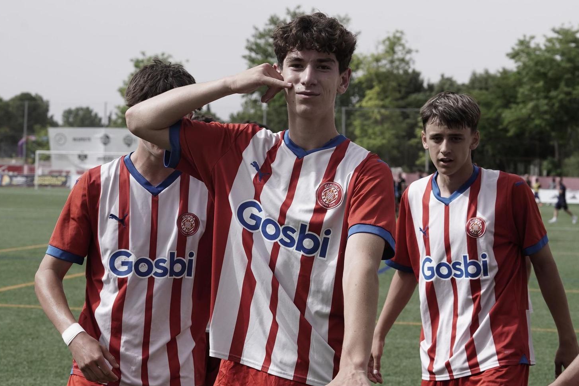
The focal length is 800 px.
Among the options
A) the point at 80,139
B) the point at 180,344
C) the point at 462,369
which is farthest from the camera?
the point at 80,139

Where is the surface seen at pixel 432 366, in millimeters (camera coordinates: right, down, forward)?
(718, 873, 4053)

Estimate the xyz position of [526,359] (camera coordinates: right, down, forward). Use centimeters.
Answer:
(116, 82, 395)

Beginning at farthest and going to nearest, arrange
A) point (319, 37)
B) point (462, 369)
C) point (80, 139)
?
1. point (80, 139)
2. point (462, 369)
3. point (319, 37)

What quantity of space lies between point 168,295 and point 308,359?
2.94 feet

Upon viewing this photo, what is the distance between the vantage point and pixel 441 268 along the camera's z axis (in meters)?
4.20

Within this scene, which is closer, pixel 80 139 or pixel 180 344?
pixel 180 344

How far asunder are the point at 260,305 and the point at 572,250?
58.5ft

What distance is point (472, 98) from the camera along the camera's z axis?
14.7 ft

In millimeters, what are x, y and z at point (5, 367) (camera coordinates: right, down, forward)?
(-2555, 1575, 7152)

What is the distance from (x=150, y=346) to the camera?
3.19 m

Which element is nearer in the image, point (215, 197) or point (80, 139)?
point (215, 197)

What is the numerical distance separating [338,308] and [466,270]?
5.63 ft

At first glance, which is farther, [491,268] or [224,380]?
[491,268]

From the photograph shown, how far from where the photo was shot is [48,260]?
10.7 feet

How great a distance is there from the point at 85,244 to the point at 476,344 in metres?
1.95

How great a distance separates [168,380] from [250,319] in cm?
71

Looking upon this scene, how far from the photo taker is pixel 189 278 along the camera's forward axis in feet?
10.8

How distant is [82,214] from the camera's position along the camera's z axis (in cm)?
331

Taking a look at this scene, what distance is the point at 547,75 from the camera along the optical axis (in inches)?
2098

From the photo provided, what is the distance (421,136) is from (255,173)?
2.23 m

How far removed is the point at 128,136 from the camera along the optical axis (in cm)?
5615

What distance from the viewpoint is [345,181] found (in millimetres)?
2589
